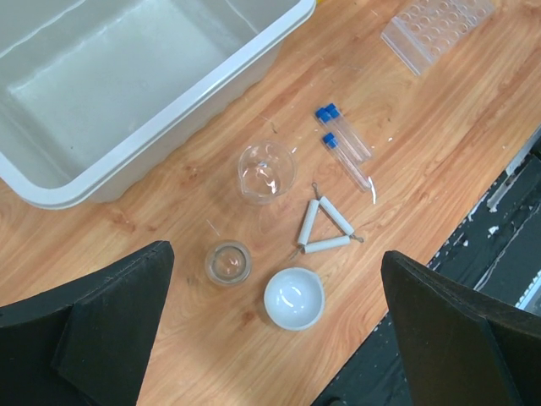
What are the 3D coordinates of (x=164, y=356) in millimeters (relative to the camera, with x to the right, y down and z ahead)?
(-110, 159, 377)

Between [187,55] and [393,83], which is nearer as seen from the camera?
[187,55]

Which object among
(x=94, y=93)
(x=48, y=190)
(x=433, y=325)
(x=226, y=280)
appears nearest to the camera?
(x=433, y=325)

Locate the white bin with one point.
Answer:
(166, 139)

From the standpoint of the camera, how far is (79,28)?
402mm

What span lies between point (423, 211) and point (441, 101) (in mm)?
152

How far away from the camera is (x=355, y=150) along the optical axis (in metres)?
0.45

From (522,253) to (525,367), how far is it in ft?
1.59

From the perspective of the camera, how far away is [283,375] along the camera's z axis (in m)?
0.39

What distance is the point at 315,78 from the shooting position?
457 mm

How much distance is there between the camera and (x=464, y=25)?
1.654 ft

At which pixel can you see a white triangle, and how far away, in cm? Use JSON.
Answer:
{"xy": [325, 227], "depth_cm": 42.5}

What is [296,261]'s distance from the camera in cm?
41.4

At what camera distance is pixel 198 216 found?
1.333ft

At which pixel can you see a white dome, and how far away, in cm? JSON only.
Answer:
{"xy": [292, 298], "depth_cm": 39.2}

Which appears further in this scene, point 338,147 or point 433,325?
point 338,147

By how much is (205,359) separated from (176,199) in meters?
0.17

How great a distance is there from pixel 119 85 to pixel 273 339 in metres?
0.33

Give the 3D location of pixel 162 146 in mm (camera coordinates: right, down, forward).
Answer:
(-102, -53, 349)

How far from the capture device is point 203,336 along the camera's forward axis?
38.6 cm
